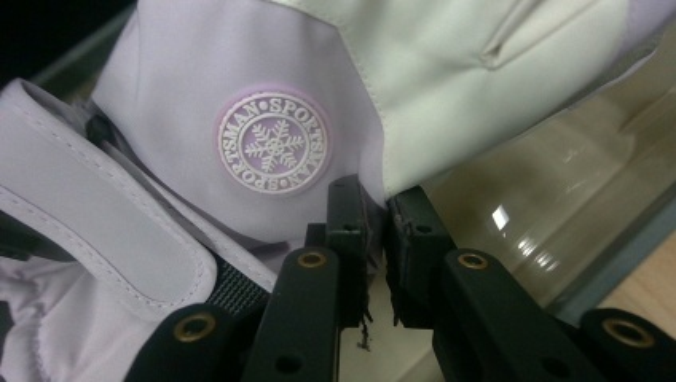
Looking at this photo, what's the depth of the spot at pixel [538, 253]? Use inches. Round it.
6 inches
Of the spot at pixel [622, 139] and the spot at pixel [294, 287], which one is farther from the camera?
The spot at pixel [622, 139]
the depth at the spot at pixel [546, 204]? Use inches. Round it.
7 inches
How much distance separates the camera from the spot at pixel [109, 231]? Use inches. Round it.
4 inches
